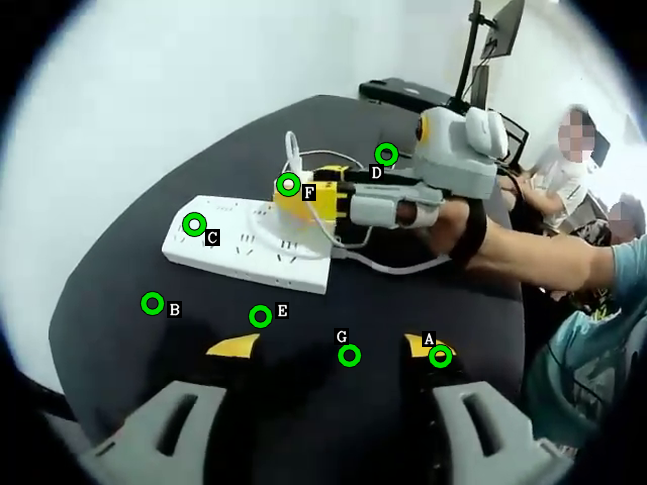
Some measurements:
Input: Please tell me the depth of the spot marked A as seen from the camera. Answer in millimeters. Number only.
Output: 78
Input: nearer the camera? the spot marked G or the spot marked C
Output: spot marked G
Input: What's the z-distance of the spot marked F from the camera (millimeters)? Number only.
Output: 175
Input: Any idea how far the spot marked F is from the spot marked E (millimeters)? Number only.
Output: 126
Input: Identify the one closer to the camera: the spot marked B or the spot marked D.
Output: spot marked B
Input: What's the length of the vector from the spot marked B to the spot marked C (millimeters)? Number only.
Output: 111
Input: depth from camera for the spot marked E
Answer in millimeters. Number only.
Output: 192
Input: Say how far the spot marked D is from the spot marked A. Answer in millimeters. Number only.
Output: 421
